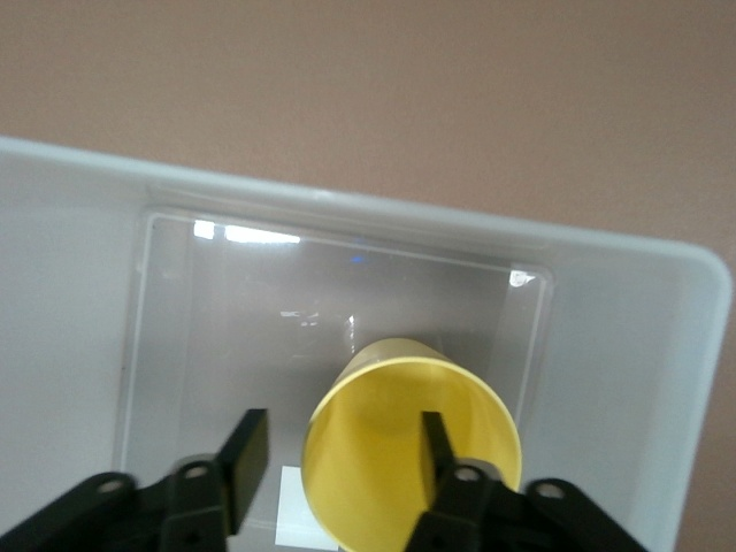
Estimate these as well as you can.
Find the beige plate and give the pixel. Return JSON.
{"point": null}

Where in the image can you see the cup? Return JSON.
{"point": [392, 482]}

